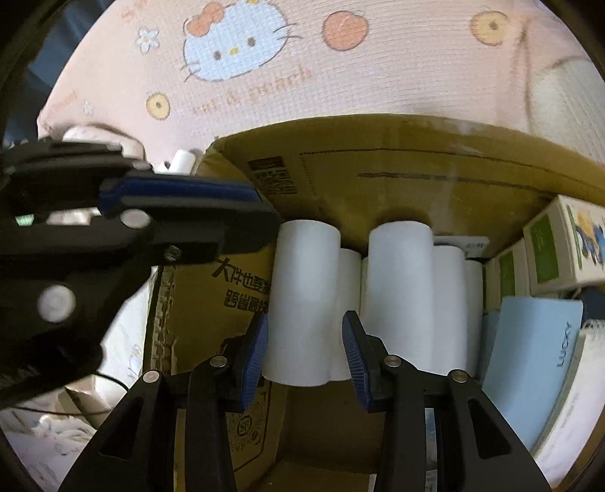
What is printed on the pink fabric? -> A white cat face with a bow, fruit and small flowers
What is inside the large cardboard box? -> It holds white cylinders and several small boxes, including a light blue one.
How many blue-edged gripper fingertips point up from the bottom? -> Two
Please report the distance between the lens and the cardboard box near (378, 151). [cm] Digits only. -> 10.3
